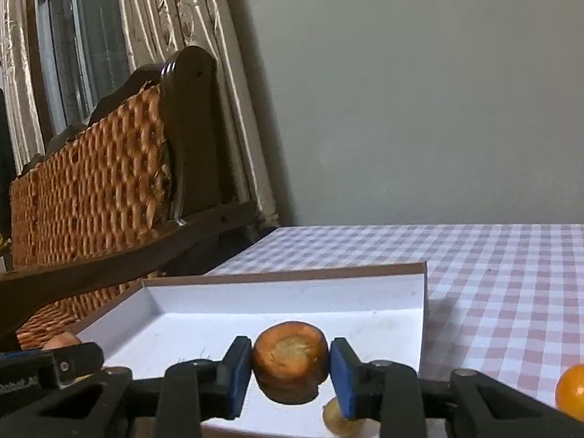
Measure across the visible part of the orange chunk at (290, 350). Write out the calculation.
True span: about 3.0 cm
Endpoints: (290, 321), (290, 404)
Span in pixels = 404 - 321 = 83 px
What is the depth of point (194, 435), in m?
0.064
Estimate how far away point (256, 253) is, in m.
0.631
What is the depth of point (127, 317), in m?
0.415
